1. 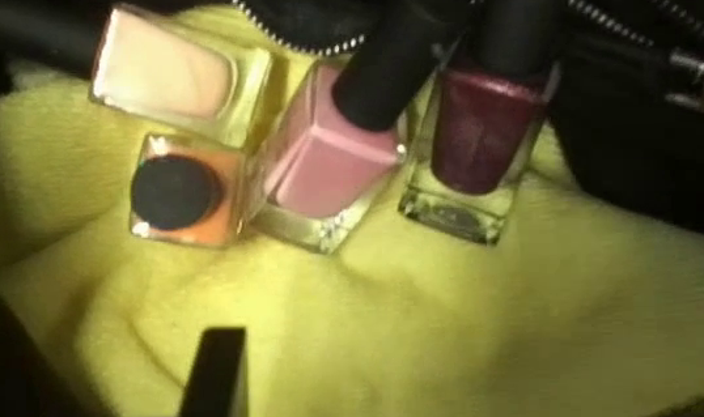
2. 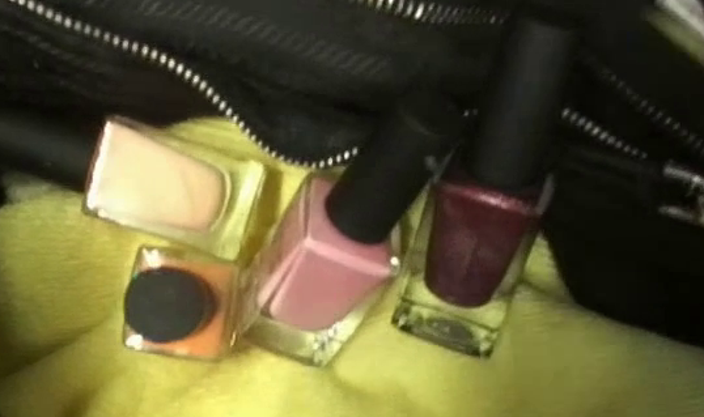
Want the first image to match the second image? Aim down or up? up
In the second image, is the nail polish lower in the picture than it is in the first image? yes
